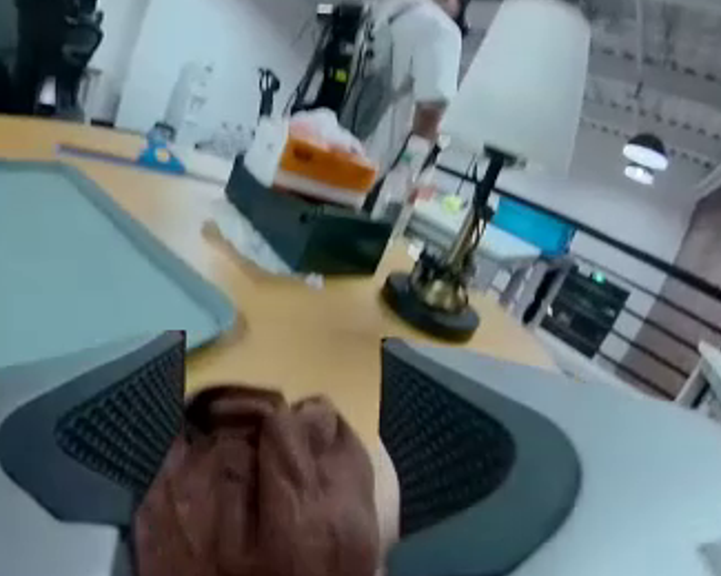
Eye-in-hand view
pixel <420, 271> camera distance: 434 mm.
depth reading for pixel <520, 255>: 1233 mm.
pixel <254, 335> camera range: 271 mm.
